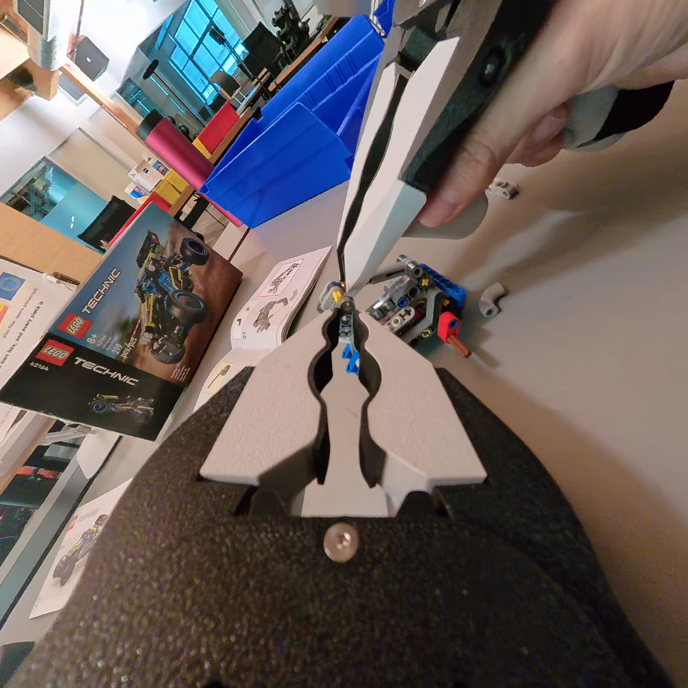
<question>Of the surface at (682,213) and the surface at (287,259), which one is farther from the camera?</question>
<answer>The surface at (287,259)</answer>
<question>Now find how far the surface at (267,216) is from the surface at (228,351). Answer in m.</question>
<answer>Around 0.286 meters</answer>
<question>Is the camera more than 0.069 meters away from the surface at (633,329)? Reply YES or NO.</question>
<answer>YES</answer>
<question>How far does the surface at (228,351) lie from the point of view of this shot (m)?</question>
<answer>Around 0.346 meters</answer>
<question>Hey, which is nearer the camera, the surface at (267,216) or the surface at (435,311)?</question>
<answer>The surface at (435,311)</answer>
<question>What's the camera depth reading for the surface at (16,593) (m)?</question>
<answer>Around 0.367 meters</answer>
